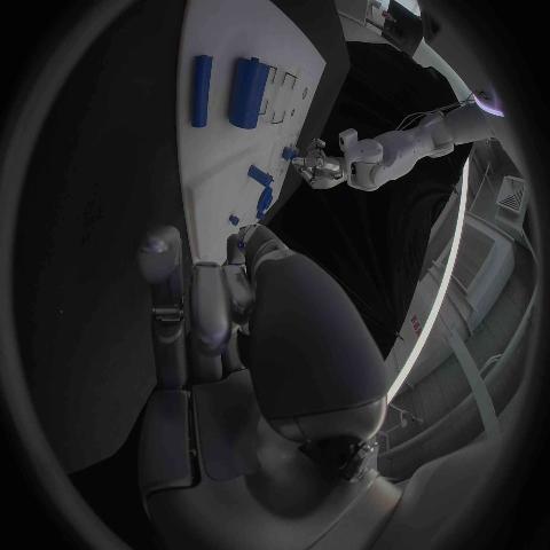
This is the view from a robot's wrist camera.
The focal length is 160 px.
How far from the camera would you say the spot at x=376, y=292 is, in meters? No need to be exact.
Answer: I'd estimate 0.86 meters.
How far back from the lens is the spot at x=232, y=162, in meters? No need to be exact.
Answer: Depth: 0.18 meters.
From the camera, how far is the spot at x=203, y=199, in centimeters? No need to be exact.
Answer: Roughly 16 centimeters.
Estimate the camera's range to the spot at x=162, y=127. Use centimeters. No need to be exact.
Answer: Roughly 9 centimeters.
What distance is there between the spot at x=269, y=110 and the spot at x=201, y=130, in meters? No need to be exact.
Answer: It's about 0.12 meters.
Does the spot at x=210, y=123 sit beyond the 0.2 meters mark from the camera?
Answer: no
